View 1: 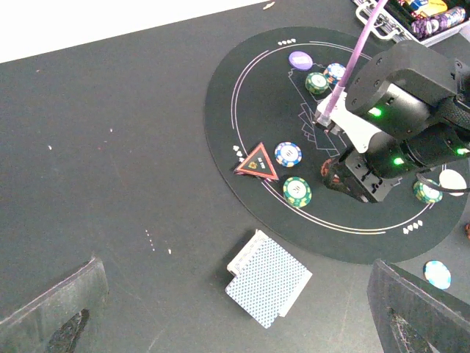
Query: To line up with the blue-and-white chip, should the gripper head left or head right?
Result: right
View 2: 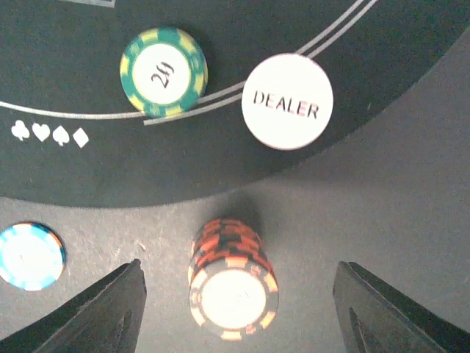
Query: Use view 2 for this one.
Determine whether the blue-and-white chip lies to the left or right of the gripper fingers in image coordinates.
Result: left
